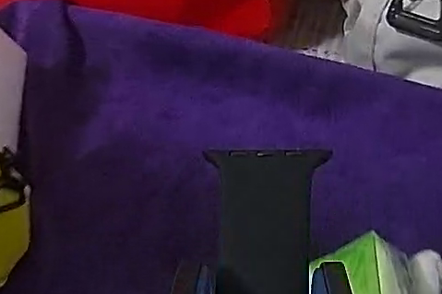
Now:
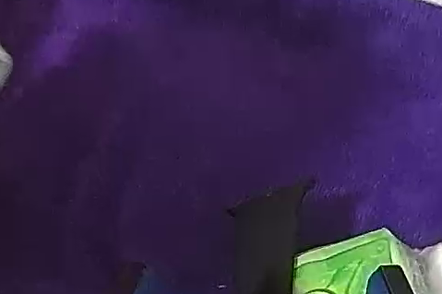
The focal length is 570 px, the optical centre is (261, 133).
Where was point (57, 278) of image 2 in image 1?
[135, 290]
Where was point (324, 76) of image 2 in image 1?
[335, 141]
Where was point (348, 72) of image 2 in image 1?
[353, 137]
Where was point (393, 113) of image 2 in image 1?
[388, 167]
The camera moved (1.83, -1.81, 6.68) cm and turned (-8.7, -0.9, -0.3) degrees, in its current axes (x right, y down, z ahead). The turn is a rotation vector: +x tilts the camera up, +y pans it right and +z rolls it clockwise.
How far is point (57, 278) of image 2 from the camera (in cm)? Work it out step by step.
Same point in image 1: (135, 290)
Lens distortion: too large to triangulate
Estimated depth ≈ 18.5 cm
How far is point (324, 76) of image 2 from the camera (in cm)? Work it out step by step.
Same point in image 1: (335, 141)
Lens distortion: small
Corrected for the turn = (335, 141) rotated by (8.7, 0.9, 0.3) degrees = (345, 54)
Disparity in y = 54 − 76 = -22 px
Pixels from centre = 54 − 133 = -79 px
Depth = (focal length × move down − pixels from centre × move ahead) ÷ disparity = (570 × (-1.81) − (-79) × 6.68) ÷ (-22) = (-1031.7 − (-527.72)) ÷ (-22) = -503.98 ÷ (-22) = 22.9 cm
